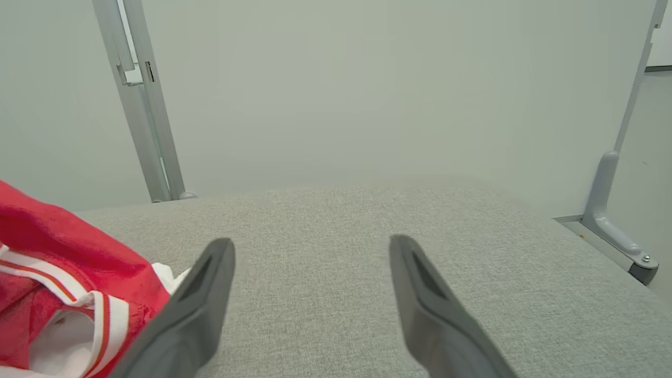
(1) Pixel column 605, row 143: how much farther than pixel column 171, row 203? [centimeters] Digits only.
Solution: 45.0
